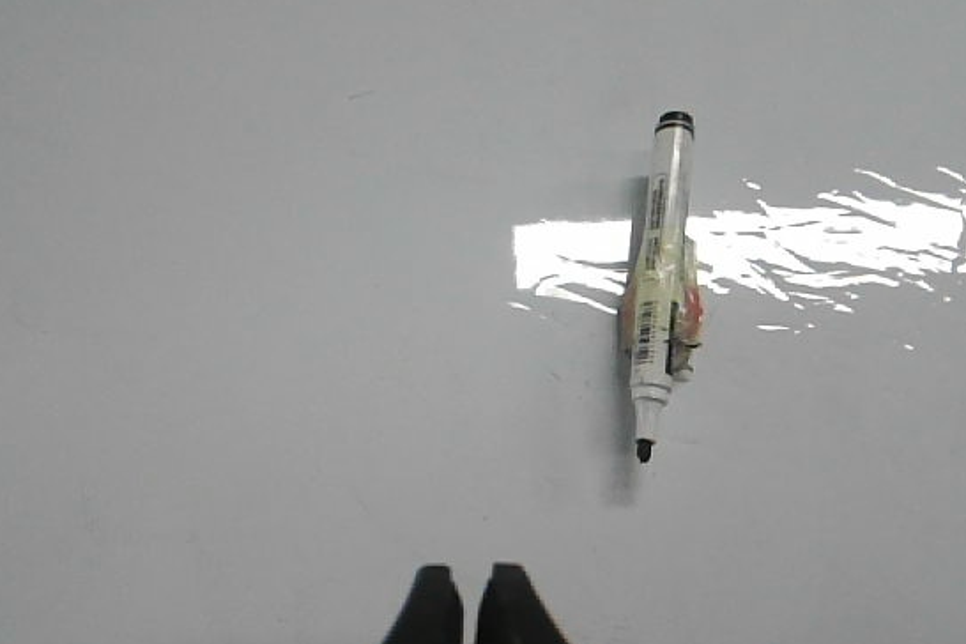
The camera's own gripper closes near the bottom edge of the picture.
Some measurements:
Query: What's the sideways correction so the jaws line up with the marker at <659, 283>?
[A] right 7 centimeters
[B] left 7 centimeters
Result: A
Query: How far must you still advance to be level with the marker at <659, 283>?
[A] 36 centimeters
[B] 11 centimeters
[C] 20 centimeters
Result: C
